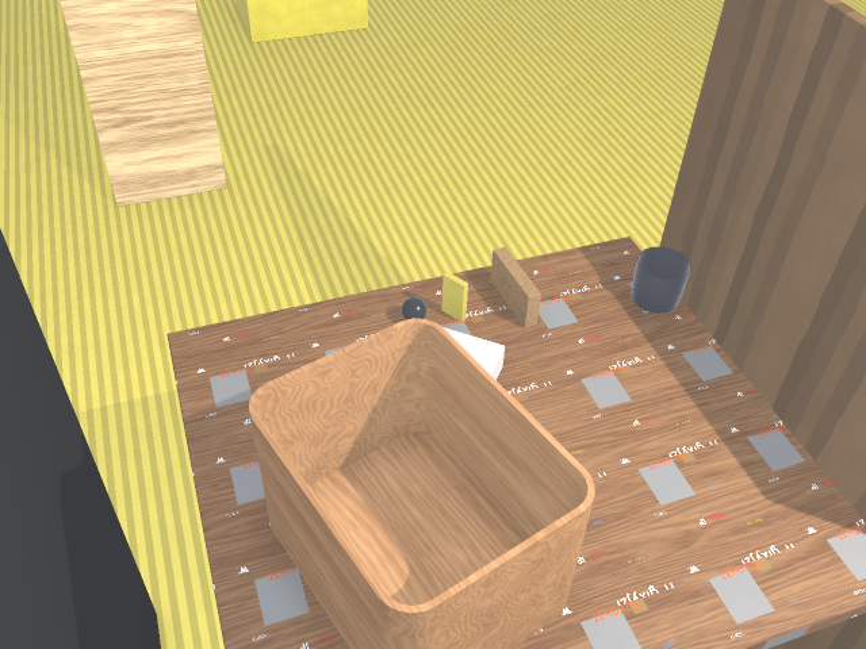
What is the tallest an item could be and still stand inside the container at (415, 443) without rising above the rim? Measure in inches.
8.0 inches
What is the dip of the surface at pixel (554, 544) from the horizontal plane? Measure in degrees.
90°
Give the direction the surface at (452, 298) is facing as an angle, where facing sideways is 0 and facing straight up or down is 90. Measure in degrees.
0°
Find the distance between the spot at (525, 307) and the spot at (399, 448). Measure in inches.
12.0 inches
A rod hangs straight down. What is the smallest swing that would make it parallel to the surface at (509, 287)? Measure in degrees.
0°
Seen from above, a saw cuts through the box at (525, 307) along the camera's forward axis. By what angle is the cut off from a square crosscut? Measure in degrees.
67°
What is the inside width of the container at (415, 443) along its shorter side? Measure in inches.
9.1 inches
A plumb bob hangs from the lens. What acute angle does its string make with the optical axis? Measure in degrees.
46°
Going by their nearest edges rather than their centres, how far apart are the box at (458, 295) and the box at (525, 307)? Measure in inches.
2.9 inches
